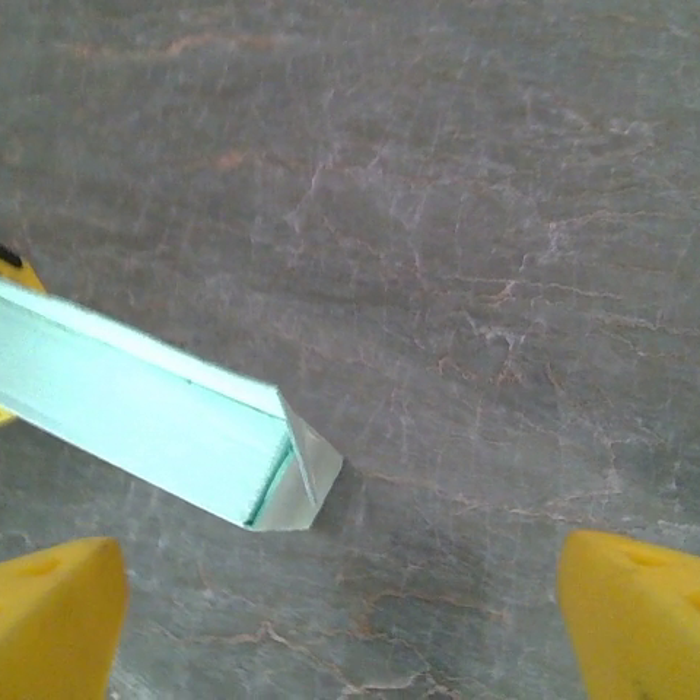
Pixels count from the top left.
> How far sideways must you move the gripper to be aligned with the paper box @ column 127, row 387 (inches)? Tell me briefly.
Probably 3.1 inches to the left.
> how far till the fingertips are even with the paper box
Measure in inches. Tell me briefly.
Roughly 4.6 inches ahead of the tips.
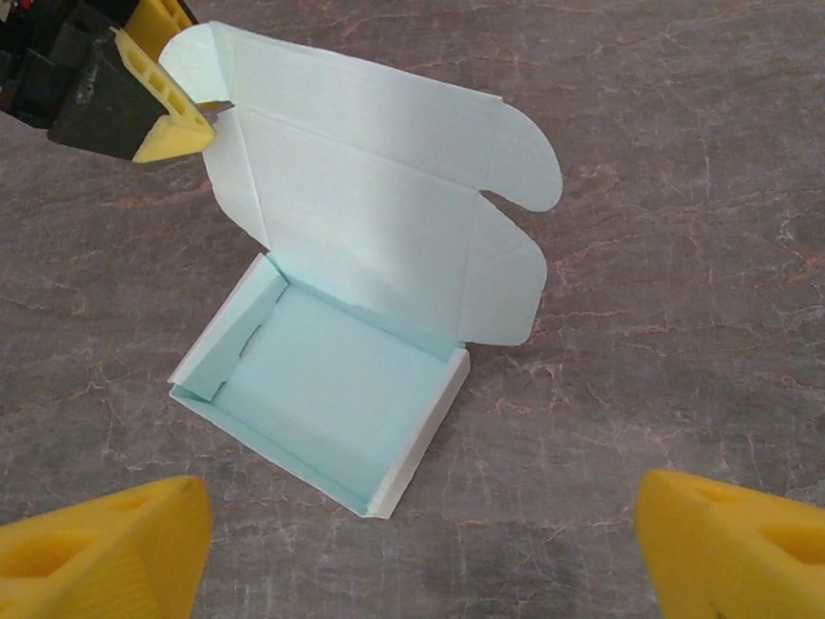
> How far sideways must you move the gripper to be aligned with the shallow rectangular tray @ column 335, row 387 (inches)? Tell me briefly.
Probably 2.1 inches to the left.
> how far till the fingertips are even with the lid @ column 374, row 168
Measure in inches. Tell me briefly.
Roughly 6.4 inches ahead of the tips.
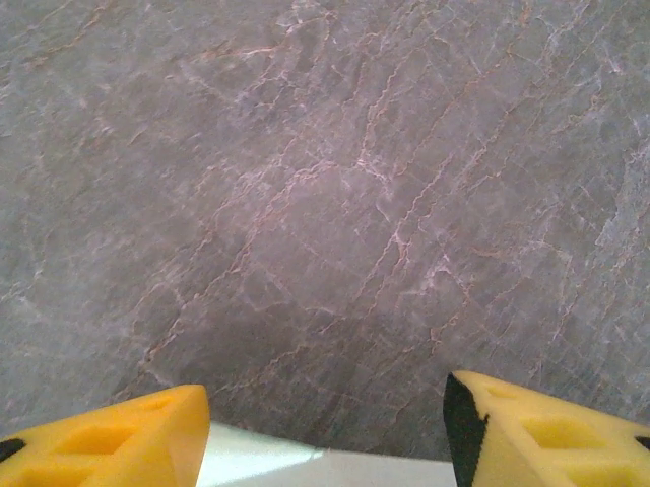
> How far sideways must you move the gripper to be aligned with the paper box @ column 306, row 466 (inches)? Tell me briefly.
Probably 0.4 inches to the left.
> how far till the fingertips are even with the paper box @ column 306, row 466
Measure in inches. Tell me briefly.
Roughly 2.5 inches ahead of the tips.
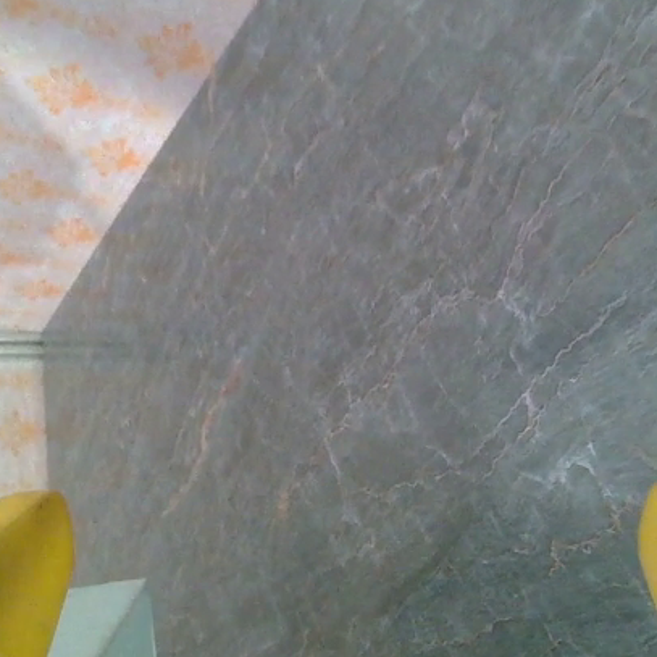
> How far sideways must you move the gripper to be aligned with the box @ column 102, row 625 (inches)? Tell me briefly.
Probably 3.8 inches to the left.
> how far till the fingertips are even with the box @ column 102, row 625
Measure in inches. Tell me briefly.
Roughly 3.6 inches ahead of the tips.
